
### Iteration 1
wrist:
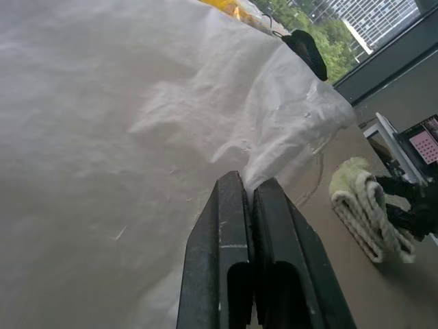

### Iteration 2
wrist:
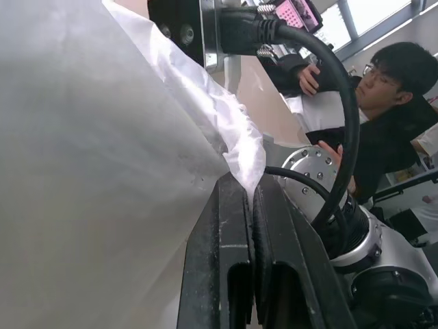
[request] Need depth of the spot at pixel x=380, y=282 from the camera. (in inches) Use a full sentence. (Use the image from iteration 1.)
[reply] Along the camera's viewing axis, the spot at pixel x=380, y=282 is 12.4 inches out.
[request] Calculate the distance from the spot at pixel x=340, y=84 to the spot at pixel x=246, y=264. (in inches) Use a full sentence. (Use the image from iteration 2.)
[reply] The straight-line distance between the spot at pixel x=340, y=84 and the spot at pixel x=246, y=264 is 3.5 inches.
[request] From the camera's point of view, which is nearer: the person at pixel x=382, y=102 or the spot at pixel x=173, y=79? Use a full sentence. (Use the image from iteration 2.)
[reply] Between the person at pixel x=382, y=102 and the spot at pixel x=173, y=79, the lens is nearest to the spot at pixel x=173, y=79.
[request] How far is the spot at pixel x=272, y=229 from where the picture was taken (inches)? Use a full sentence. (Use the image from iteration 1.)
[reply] The distance between the lens and the spot at pixel x=272, y=229 is 2.6 inches.
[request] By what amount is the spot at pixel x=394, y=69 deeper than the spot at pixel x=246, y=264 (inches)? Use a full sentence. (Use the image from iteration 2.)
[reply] Taking the spot at pixel x=246, y=264 as the reference, the spot at pixel x=394, y=69 is farther away by 32.3 inches.
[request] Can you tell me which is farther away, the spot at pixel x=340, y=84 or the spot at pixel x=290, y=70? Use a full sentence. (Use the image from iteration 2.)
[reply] Of the spot at pixel x=340, y=84 and the spot at pixel x=290, y=70, the camera is farther from the spot at pixel x=290, y=70.
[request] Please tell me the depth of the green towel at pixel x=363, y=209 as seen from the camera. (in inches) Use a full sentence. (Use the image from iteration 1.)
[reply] The distance between the camera and the green towel at pixel x=363, y=209 comes out to 13.3 inches.
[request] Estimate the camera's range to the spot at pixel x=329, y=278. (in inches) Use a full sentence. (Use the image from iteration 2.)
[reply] The estimated depth of the spot at pixel x=329, y=278 from the camera is 2.2 inches.
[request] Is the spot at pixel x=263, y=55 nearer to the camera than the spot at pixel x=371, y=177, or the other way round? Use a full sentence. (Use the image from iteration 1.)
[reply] Looking at the spot at pixel x=371, y=177 and the spot at pixel x=263, y=55, the camera sits closer to the spot at pixel x=263, y=55.
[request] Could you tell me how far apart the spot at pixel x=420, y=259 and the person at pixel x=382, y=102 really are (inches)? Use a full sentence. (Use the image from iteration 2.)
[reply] The distance from the spot at pixel x=420, y=259 to the person at pixel x=382, y=102 is 33.7 inches.
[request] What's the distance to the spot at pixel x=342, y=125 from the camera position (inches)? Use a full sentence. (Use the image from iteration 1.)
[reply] The image puts the spot at pixel x=342, y=125 at a depth of 4.1 inches.
